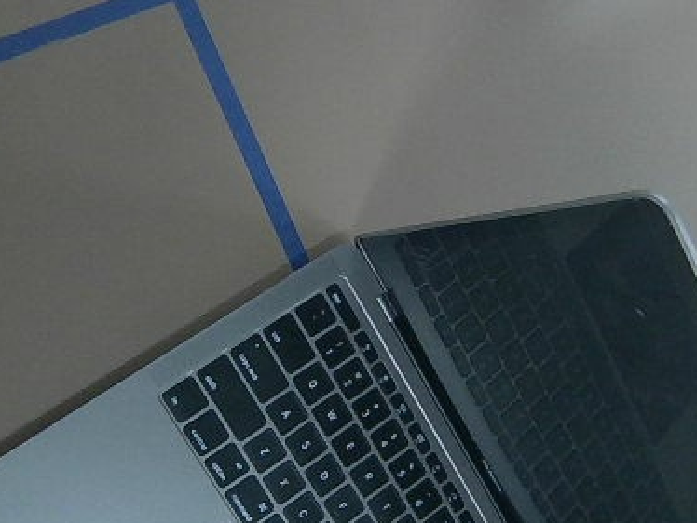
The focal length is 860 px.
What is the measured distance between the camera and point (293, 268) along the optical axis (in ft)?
1.44

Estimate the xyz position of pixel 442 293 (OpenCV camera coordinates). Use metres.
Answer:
(0.044, 0.015, 0.401)

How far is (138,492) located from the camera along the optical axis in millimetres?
411

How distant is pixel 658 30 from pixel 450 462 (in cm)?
27.6

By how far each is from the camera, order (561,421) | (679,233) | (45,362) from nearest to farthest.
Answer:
(679,233)
(561,421)
(45,362)

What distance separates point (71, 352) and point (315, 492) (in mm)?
137

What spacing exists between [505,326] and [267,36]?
0.614 feet

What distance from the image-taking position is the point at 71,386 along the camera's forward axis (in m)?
0.41

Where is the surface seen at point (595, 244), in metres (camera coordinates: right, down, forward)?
(0.084, -0.006, 0.290)

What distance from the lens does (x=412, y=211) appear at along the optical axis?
456 mm

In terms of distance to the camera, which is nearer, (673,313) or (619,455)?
(673,313)

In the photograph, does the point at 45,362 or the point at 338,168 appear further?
the point at 338,168

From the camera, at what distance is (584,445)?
1.214 feet

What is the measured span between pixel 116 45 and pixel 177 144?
54 millimetres

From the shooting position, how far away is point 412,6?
452mm

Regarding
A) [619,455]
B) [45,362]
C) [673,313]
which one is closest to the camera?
[673,313]

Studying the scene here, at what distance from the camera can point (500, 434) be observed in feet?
1.42

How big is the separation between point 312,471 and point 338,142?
16.7 centimetres

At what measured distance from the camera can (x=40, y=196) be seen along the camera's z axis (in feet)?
1.32

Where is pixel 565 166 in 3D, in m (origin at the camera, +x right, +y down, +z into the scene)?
(0.122, -0.053, 0.482)

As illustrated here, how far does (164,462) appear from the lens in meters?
0.41

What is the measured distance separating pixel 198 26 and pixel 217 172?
0.07 metres

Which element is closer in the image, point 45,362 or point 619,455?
point 619,455
